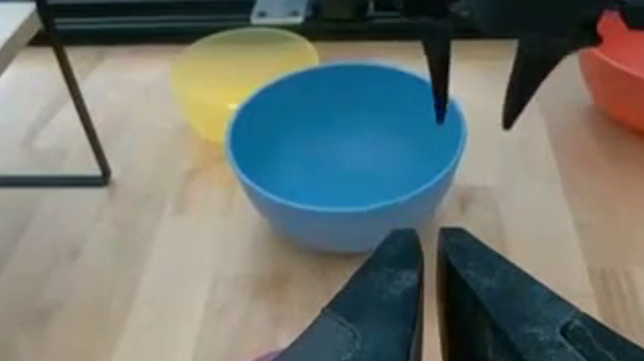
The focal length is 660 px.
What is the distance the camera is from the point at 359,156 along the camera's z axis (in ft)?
1.551

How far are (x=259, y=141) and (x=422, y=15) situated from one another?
0.154m

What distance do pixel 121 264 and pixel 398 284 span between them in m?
0.388

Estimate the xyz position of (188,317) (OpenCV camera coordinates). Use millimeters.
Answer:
(-79, 82, 407)

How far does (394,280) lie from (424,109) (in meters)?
0.371

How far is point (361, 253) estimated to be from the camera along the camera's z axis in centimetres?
43.1

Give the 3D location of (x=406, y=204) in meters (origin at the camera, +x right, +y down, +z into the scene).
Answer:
(0.048, 0.013, 0.367)

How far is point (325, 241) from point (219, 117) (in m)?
0.167

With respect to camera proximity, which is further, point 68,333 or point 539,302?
point 68,333

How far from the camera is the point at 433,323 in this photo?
387 mm

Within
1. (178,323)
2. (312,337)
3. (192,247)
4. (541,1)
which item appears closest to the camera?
(312,337)

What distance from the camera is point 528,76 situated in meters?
0.353

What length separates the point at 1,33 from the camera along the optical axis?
381 millimetres

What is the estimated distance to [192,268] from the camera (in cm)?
43.5

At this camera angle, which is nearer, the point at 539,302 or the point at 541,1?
the point at 539,302

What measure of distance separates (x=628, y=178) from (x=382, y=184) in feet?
0.583

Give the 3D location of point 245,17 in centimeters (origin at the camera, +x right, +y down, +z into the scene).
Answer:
(-7.3, -15.9, 64.6)

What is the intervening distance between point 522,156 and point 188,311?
10.31 inches

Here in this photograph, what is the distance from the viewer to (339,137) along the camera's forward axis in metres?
0.476

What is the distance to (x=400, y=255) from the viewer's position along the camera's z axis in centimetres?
9.4

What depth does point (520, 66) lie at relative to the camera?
351 millimetres

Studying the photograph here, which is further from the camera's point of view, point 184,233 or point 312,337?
point 184,233

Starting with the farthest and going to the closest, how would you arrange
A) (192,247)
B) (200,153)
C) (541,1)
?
(200,153)
(192,247)
(541,1)
